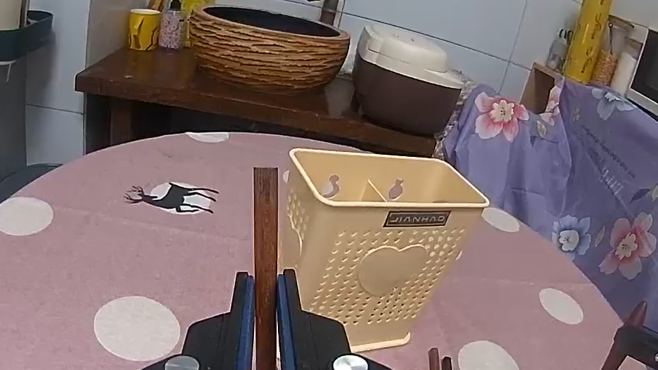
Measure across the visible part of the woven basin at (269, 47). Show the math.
Real span ≈ 34.6 cm
Edges: (189, 35), (341, 68)
Span in pixels = √((341 − 189)² + (68 − 35)²) = 156 px
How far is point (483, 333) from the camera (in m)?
0.380
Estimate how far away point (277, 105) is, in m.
0.875
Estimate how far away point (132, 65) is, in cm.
96.1
